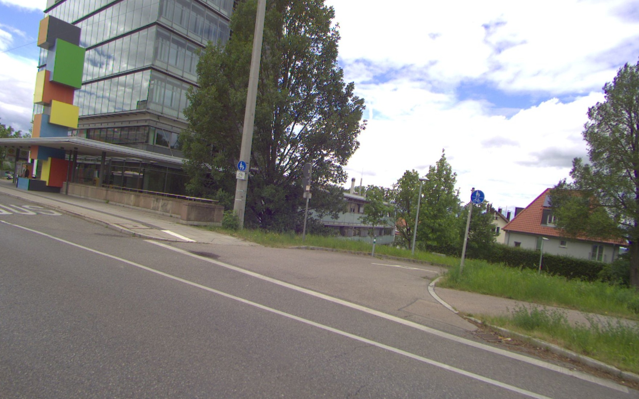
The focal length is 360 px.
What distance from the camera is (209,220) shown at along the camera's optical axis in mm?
15551

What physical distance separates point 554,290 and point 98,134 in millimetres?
36538

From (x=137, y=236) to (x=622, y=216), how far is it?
1307 inches

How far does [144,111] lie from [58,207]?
13145 millimetres

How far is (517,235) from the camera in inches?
1886

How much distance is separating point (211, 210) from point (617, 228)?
29740 millimetres

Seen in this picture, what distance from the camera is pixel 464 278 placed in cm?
1039

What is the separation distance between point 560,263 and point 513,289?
1604 inches

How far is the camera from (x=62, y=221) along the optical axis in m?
12.4

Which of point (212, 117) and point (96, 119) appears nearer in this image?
point (212, 117)

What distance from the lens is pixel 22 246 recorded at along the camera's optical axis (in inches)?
301

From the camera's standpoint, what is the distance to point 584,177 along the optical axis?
3109 cm

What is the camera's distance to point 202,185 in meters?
20.1

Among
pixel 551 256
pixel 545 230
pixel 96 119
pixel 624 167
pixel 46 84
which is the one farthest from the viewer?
pixel 545 230

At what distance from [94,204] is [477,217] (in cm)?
3045

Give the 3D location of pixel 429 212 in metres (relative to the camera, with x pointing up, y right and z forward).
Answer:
(-0.95, 8.41, 27.55)

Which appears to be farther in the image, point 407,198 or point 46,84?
point 407,198

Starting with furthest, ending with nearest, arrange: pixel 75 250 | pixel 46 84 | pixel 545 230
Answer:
pixel 545 230, pixel 46 84, pixel 75 250

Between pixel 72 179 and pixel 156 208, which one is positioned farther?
pixel 72 179

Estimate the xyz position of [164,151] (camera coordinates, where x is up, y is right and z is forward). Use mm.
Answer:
(3746, -12551, 28982)

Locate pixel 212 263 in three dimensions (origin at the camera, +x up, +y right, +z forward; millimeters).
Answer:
(-1466, -2547, 8470)

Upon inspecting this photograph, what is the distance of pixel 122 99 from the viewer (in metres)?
29.3

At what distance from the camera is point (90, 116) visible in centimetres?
3254
